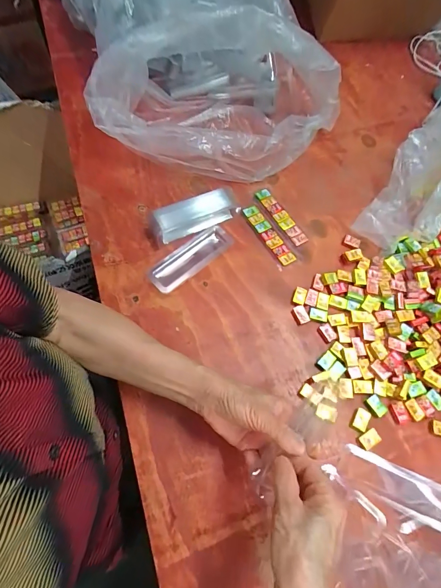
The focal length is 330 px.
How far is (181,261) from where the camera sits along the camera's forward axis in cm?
48.9

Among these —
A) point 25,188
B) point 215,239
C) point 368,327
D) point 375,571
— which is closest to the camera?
point 375,571

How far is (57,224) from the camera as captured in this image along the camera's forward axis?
0.86 metres

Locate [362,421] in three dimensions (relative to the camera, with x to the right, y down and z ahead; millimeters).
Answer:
(180, 161, 421)

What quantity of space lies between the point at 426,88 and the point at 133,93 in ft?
2.05

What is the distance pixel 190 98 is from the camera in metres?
0.63

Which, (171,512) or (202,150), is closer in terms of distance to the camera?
(171,512)

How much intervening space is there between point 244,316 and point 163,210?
0.20 m

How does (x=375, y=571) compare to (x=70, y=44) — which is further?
(x=70, y=44)

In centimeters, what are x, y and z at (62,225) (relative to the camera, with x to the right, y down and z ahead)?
(-41.2, -17.8, 86.6)

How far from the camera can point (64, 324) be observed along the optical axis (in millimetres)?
355

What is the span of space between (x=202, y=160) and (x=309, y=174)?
213mm

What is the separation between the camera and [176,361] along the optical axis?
36.0 cm

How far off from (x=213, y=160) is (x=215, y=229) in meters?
0.12

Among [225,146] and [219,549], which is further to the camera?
[225,146]

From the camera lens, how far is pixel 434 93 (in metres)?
0.72

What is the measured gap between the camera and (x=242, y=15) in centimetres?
52.6

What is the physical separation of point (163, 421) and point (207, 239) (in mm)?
269

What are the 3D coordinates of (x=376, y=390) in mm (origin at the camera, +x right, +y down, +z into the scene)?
(205, 128, 437)

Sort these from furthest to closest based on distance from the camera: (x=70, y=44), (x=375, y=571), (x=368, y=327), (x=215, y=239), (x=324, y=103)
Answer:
1. (x=70, y=44)
2. (x=324, y=103)
3. (x=215, y=239)
4. (x=368, y=327)
5. (x=375, y=571)

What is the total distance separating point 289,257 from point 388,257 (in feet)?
0.51

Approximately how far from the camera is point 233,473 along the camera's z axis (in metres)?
0.39

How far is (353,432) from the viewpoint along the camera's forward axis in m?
0.42
